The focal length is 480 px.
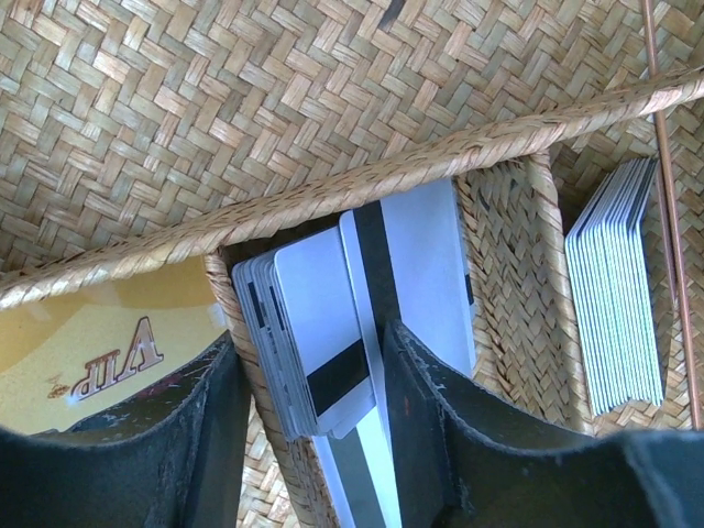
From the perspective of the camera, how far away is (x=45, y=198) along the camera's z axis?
0.158m

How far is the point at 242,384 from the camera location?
94mm

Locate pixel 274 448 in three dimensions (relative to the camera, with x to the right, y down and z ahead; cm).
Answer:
(-2.1, 5.0, 12.8)

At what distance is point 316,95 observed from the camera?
0.534 ft

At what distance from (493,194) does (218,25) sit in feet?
0.340

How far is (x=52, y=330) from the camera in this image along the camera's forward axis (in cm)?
12.7

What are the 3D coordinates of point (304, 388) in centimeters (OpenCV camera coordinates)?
(-1.3, 3.3, 12.4)

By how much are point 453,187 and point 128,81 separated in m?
0.115

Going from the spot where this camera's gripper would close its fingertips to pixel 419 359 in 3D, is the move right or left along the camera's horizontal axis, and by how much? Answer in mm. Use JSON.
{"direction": "right", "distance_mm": 26}

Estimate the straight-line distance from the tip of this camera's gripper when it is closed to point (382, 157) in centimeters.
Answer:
6.6

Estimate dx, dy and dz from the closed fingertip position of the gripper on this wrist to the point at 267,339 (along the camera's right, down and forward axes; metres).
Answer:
(-0.011, -0.002, -0.028)

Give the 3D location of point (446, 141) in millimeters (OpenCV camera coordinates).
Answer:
(30, -39, 152)

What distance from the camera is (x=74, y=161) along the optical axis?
157mm

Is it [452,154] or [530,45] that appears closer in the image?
[452,154]

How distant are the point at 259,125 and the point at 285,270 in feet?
0.226

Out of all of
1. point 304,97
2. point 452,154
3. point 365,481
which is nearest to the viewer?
point 452,154

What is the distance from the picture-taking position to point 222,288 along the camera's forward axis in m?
0.117

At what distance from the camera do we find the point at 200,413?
0.259 ft

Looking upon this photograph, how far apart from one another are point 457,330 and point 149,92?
0.133m

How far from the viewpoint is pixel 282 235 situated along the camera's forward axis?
0.407ft

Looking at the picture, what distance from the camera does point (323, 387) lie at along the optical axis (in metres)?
0.127

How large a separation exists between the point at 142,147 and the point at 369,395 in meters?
0.111

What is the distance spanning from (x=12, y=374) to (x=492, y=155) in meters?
0.134

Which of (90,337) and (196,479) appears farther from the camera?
(90,337)

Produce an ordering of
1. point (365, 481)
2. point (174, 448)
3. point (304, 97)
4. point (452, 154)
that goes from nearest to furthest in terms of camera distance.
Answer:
point (174, 448)
point (452, 154)
point (365, 481)
point (304, 97)

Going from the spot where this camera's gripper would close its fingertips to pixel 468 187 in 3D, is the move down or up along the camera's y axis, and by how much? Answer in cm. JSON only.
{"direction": "up", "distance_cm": 4.7}

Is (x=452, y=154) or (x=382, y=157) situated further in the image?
(x=382, y=157)
